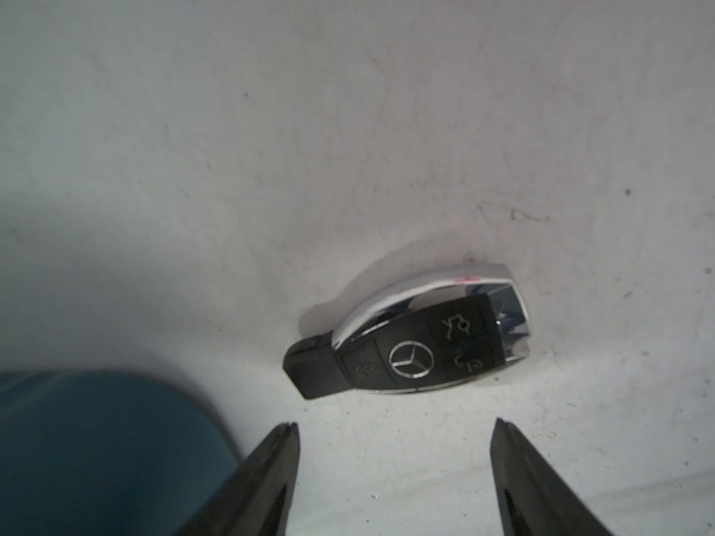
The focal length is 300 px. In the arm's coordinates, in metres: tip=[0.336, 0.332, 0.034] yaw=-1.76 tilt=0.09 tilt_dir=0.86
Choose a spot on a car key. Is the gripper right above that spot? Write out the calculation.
Car key: at (410, 343)
Going straight down, the gripper lands at: (402, 391)
Offset right in the picture ≈ 0.002 m
Offset up in the picture ≈ 0.032 m
Picture right, in the arm's axes = (cos(yaw), sin(yaw)) = (cos(-1.76), sin(-1.76)) = (-0.188, -0.982)
Picture up, in the arm's axes = (-sin(yaw), cos(yaw)) = (0.982, -0.188)
Move = offset right · picture right + offset up · picture up = 0.002 · (-0.188, -0.982) + 0.032 · (0.982, -0.188) = (0.031, -0.008) m
Goal = tip + move = (0.336, 0.332) + (0.031, -0.008) = (0.367, 0.324) m
Distance to move = √(0.031² + (-0.008)²) = 0.032 m
Lined up (within 0.02 m)? 0.032 ≥ 0.02, so no
